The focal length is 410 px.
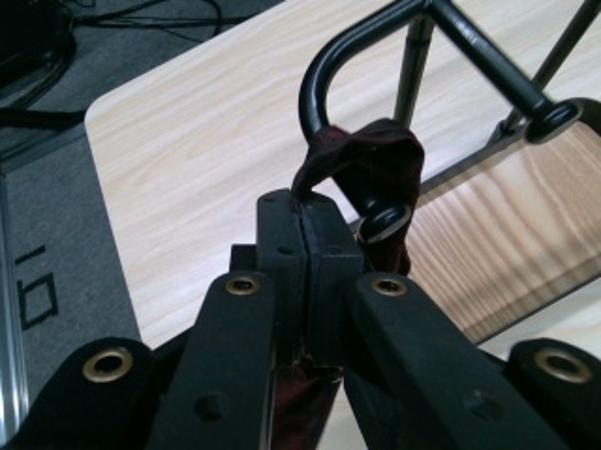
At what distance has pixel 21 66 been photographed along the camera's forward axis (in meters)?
1.212

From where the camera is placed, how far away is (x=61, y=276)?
100.9cm

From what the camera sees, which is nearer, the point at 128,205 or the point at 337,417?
the point at 337,417

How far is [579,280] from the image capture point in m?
0.256

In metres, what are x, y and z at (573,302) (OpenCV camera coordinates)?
(0.165, 0.047, 0.261)

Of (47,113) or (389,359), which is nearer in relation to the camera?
(389,359)

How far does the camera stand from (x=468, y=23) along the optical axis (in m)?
0.112

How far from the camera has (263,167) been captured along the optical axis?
12.85 inches

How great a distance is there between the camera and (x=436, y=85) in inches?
12.91

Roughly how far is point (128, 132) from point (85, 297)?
2.537ft

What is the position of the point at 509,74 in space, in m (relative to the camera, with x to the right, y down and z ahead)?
(0.052, -0.038, 0.106)

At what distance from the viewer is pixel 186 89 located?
14.46 inches

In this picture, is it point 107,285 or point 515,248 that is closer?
point 515,248

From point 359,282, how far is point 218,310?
0.028m

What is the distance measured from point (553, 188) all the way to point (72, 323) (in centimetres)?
103.3

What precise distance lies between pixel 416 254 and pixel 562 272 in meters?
0.084

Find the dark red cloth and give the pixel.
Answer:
[369, 154]

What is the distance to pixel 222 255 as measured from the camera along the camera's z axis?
12.02 inches
